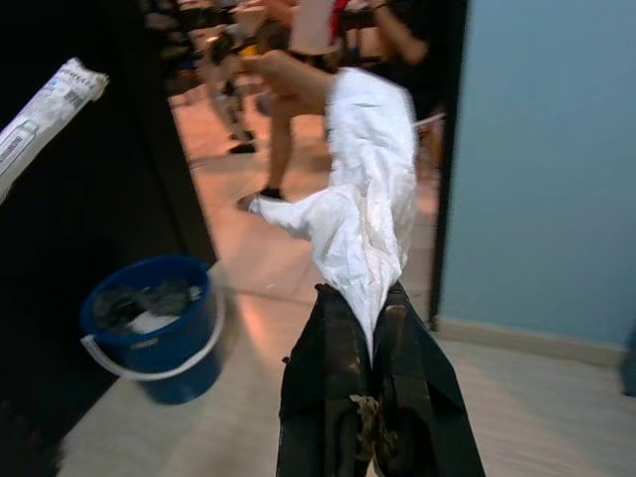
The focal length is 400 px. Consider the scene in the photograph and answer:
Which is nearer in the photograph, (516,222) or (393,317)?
(393,317)

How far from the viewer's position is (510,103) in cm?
73.0

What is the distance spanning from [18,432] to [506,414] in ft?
3.36

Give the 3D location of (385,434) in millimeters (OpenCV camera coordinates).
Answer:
(10, 32, 64)

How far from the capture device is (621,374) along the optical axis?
3.041 feet

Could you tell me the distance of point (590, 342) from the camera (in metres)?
0.95

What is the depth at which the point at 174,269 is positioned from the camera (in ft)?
3.55

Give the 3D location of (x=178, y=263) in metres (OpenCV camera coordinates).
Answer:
(-0.379, 0.080, 1.076)

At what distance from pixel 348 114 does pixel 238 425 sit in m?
0.96

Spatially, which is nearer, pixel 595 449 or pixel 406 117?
pixel 406 117

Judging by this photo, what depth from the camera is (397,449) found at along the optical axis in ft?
0.21

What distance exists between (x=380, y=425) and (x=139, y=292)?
106.1 centimetres

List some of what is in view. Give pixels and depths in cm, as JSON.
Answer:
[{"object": "crumpled white tissue", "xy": [363, 204], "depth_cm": 11.0}]

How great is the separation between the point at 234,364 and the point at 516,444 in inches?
27.58

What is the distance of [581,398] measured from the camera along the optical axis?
89.4 cm

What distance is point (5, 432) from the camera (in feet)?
2.62

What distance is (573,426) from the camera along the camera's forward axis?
854 mm

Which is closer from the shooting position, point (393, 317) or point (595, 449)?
point (393, 317)
